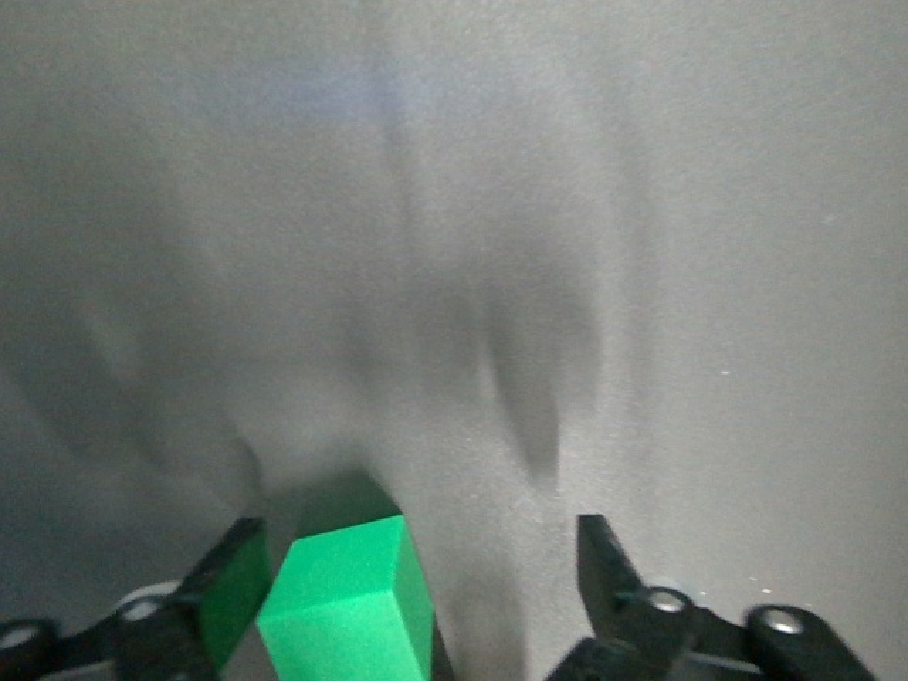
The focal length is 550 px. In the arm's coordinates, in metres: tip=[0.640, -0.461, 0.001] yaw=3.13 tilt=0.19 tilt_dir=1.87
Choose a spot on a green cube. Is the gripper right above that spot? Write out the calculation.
Green cube: pixel (348, 603)
Where the gripper would land: (423, 554)
Error right in the picture: about -0.017 m
Error up in the picture: about 0.012 m (measured in the arm's xy plane; from this camera angle, the point appears below the landing spot)
Picture right, in the arm's axes = (cos(yaw), sin(yaw)) = (cos(3.13), sin(3.13)) = (-1.000, 0.012)
Picture up, in the arm's axes = (-sin(yaw), cos(yaw)) = (-0.012, -1.000)
Move = error right * picture right + error up * picture up = -0.017 * (-1.000, 0.012) + 0.012 * (-0.012, -1.000) = (0.017, -0.012) m
Target = tip + move = (0.640, -0.461) + (0.017, -0.012) = (0.657, -0.473) m
Distance to move = sqrt(0.017^2 + (-0.012)^2) = 0.021 m
Lined up (within 0.02 m)? 0.021 >= 0.02, so no
